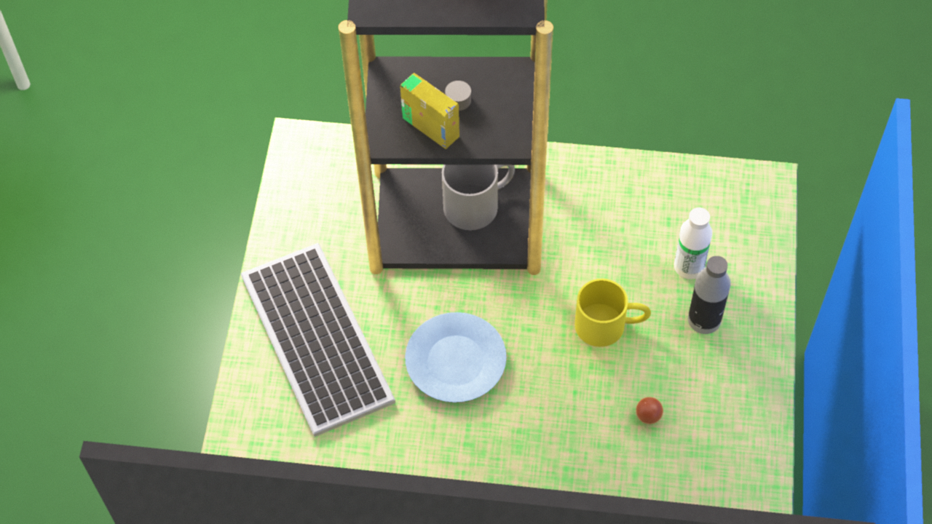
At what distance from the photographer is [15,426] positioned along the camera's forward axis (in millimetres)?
3071

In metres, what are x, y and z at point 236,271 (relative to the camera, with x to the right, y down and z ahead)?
(-0.467, 0.020, 3.243)

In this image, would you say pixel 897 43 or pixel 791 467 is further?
pixel 897 43

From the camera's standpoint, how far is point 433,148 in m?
2.230

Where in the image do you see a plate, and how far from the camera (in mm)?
[455, 356], 2395 mm

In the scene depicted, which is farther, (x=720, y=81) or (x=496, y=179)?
(x=720, y=81)

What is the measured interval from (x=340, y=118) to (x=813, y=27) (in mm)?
1071

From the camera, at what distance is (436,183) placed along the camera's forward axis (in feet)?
8.345

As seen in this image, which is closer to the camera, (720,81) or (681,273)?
(681,273)

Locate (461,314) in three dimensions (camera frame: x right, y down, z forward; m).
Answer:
(-0.006, 0.080, 2.418)

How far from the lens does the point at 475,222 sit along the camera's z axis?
2478 mm

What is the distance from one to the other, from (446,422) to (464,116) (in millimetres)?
451

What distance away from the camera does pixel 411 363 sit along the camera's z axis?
237.9 cm

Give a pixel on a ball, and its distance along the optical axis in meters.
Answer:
(649, 410), 2.308 meters

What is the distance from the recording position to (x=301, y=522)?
1.867m

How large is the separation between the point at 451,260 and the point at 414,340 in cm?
15.0

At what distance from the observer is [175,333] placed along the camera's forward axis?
10.404 feet

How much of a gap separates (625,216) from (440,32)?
0.646m

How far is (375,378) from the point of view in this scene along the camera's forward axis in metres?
2.364
